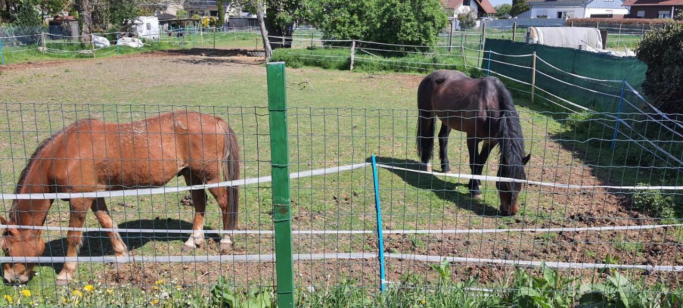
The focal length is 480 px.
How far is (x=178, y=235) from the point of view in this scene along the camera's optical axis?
201 inches

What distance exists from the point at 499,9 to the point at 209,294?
80.5 m

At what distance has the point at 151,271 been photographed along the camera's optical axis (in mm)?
4277

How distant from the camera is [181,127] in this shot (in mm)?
4461

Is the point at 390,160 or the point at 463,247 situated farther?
the point at 390,160

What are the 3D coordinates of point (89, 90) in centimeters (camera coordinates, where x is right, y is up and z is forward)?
(-693, 175, 1328)

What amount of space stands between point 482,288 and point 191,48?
27.1m

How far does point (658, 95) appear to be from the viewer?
8.52m

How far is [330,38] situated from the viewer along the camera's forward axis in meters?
21.4

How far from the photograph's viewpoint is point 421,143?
7.34m

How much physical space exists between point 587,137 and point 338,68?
1112 centimetres

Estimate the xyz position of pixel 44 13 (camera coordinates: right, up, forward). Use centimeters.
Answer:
(-2038, 963, 3309)

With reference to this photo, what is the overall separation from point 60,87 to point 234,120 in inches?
270

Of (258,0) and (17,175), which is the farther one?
(258,0)

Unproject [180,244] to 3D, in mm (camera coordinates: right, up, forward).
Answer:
(-1651, -928, 4930)

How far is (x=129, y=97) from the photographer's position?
40.9 ft

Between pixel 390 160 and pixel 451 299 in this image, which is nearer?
pixel 451 299

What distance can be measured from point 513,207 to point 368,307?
288 centimetres

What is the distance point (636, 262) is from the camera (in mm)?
4570

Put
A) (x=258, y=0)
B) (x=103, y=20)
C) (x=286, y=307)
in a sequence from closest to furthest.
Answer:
(x=286, y=307) < (x=258, y=0) < (x=103, y=20)

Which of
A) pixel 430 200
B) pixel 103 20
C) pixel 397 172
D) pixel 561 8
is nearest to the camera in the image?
pixel 430 200

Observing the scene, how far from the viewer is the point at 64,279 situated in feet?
13.5

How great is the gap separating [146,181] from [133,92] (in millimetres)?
9727
